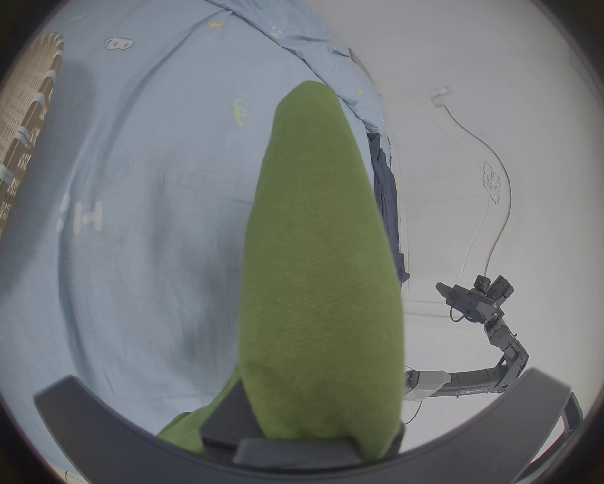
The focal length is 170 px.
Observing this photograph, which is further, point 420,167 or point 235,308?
point 420,167

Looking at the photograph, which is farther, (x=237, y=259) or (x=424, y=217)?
(x=424, y=217)

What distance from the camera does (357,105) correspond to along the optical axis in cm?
50.3

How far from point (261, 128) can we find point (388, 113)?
1228 mm

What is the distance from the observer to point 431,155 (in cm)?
74.8

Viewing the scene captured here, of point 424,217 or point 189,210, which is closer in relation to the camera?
point 189,210

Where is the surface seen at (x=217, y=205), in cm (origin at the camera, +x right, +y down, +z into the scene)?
(-9.8, -4.2, 17.8)

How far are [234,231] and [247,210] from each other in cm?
3.4

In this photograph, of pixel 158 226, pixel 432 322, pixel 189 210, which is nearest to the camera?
pixel 158 226

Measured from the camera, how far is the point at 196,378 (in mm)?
136

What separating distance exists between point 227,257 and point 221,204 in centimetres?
6.3

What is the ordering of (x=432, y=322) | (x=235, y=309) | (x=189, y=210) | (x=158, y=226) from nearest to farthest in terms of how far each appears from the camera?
(x=158, y=226), (x=189, y=210), (x=235, y=309), (x=432, y=322)

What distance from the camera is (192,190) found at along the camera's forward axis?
157 mm

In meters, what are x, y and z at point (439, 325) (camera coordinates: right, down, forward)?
(0.722, 0.437, 0.661)

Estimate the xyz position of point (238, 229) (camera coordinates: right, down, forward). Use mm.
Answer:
(-78, -16, 198)

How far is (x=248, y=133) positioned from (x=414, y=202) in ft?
3.092

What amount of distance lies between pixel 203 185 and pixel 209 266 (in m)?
0.091

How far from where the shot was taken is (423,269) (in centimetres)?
76.9

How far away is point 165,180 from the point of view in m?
0.135

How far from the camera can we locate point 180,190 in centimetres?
14.8

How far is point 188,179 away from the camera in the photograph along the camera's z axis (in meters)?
0.154

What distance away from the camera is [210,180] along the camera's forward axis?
17.3 centimetres

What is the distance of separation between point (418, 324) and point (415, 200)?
0.684m
